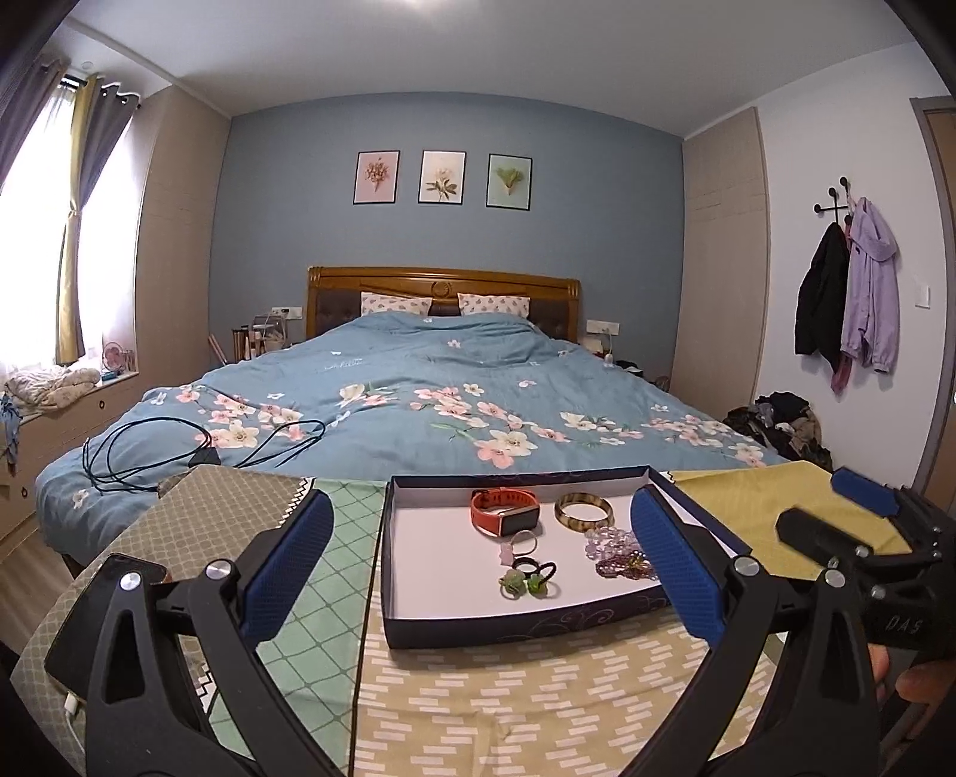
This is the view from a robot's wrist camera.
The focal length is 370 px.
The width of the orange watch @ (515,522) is 0.063 meters.
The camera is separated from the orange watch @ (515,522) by 0.314 meters.
